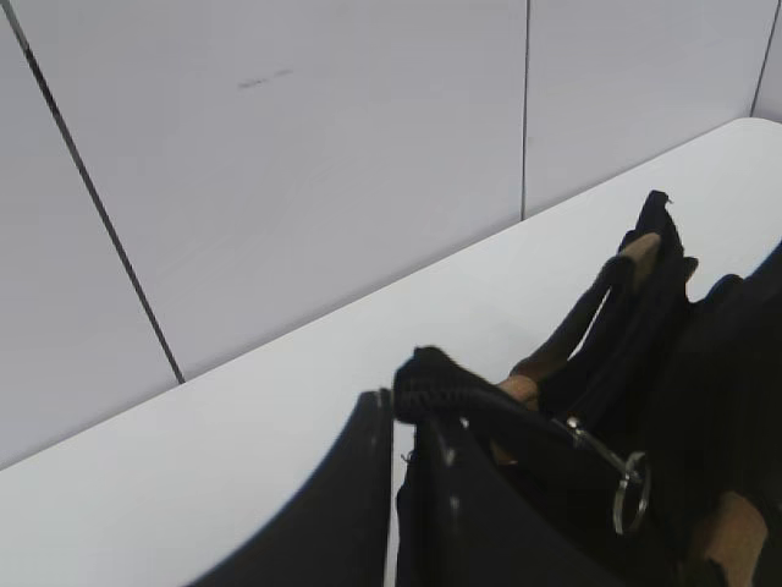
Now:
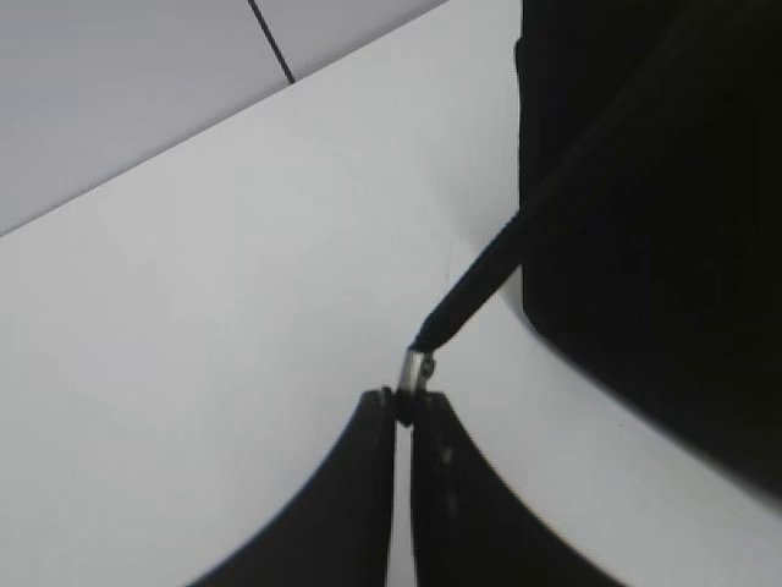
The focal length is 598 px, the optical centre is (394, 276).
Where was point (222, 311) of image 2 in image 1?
out of view
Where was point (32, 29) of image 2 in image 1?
out of view
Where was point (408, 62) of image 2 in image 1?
[293, 370]
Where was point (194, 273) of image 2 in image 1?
out of view
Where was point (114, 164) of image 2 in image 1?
out of view
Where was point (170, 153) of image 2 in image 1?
[47, 446]
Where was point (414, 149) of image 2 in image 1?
[296, 461]
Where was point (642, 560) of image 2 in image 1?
out of view
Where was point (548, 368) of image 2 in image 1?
out of view
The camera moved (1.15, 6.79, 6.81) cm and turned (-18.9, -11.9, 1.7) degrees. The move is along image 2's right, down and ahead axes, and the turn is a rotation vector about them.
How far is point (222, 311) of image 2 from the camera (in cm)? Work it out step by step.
Match in image 1: out of view, so can't triangulate
Estimated depth ~ 37.6 cm
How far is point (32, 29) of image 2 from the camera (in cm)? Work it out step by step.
Match in image 1: out of view, so can't triangulate
Estimated depth ~ 38.2 cm
